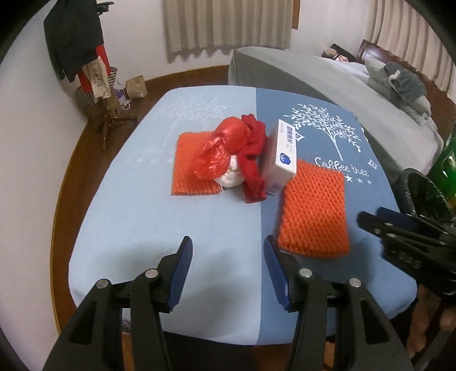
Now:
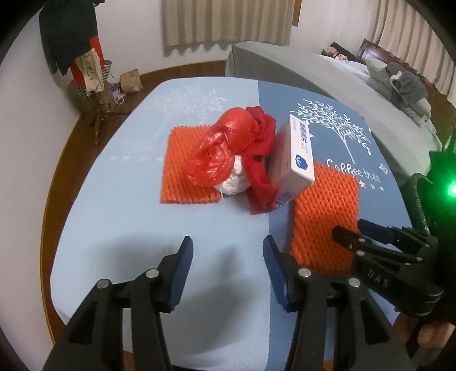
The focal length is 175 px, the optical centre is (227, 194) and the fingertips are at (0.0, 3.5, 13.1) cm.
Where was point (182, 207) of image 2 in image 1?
[189, 198]
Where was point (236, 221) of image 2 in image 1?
[233, 210]
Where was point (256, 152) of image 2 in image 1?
[249, 152]
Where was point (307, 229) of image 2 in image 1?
[294, 215]
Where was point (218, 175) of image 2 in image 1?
[217, 170]
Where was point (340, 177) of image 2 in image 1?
[326, 173]
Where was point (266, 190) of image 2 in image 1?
[257, 182]
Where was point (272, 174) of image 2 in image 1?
[263, 169]
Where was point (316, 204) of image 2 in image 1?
[303, 195]
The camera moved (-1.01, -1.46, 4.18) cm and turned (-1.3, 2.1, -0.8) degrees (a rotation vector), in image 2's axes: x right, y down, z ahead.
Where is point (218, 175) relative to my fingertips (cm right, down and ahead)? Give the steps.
Same point in image 1: (217, 170)
Lens distortion: small
Corrected for the turn = (217, 170) rotated by (1.3, -2.1, 0.8) degrees = (211, 166)
Shift in y = 166 − 175 = -9 px, too small to triangulate
Depth by eye ≈ 15.6 cm
Right of the camera = (x − centre x) × depth ÷ focal length = (218 − 227) × 15.6 ÷ 175 = -0.8 cm
Down from the camera = (y − centre y) × depth ÷ focal length = (175 − 194) × 15.6 ÷ 175 = -1.7 cm
From the fingertips = (right, down, depth) − fingertips = (-0.8, -1.7, 15.6) − (0.0, 3.5, 13.1) = (-0.8, -5.2, 2.5) cm
Between the fingers? no
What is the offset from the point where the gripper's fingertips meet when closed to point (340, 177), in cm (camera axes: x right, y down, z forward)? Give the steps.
Same point in image 1: (326, 173)
Lens distortion: too large to triangulate
Depth by eye ≈ 20.5 cm
Right of the camera ≈ 15.6 cm
Down from the camera ≈ -2.3 cm
From the fingertips = (right, down, depth) − fingertips = (15.6, -2.3, 20.5) − (0.0, 3.5, 13.1) = (15.6, -5.8, 7.4) cm
Between the fingers? no
